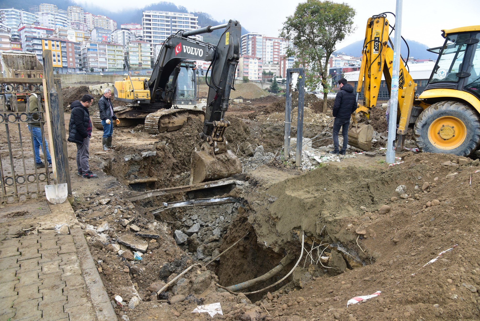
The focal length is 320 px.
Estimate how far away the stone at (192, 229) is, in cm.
663.7
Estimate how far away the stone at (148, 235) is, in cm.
435.9
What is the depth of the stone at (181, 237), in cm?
624.2
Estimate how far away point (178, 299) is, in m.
3.261
